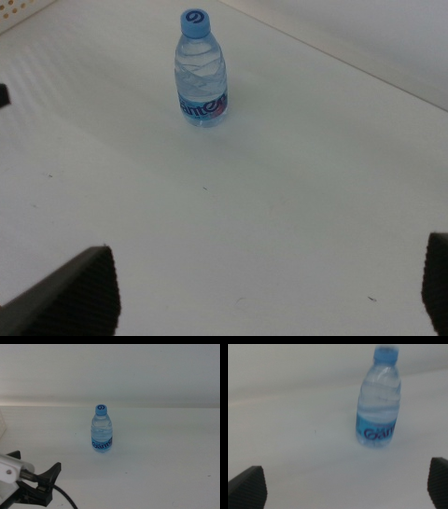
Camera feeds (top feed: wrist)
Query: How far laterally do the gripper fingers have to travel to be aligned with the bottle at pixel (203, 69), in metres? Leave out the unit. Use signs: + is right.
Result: -0.068
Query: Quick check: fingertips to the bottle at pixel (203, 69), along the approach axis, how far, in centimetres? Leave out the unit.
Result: 41.7
